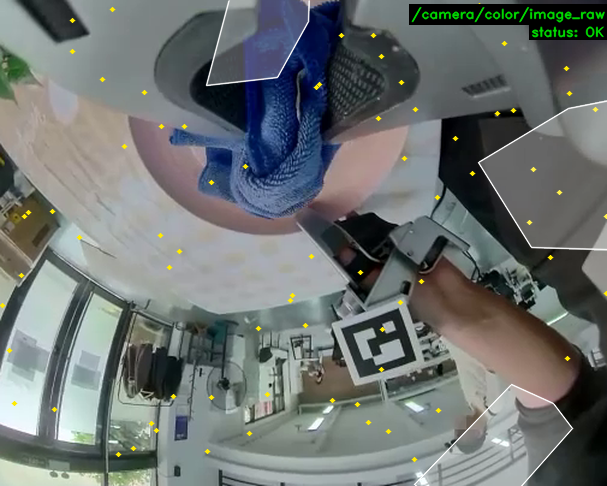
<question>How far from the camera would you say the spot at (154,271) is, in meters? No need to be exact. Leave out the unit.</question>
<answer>0.3</answer>
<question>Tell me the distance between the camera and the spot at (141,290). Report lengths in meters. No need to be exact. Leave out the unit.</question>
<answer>1.9</answer>
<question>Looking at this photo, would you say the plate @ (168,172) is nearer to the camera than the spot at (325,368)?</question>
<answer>yes</answer>
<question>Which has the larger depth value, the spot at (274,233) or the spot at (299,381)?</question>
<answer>spot at (299,381)</answer>
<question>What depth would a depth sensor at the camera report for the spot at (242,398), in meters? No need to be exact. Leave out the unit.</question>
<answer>3.2</answer>
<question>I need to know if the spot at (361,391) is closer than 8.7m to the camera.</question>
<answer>yes</answer>
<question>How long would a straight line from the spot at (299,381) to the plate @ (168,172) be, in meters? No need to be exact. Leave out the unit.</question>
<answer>6.3</answer>
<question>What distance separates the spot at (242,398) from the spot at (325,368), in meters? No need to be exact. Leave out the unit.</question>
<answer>2.6</answer>
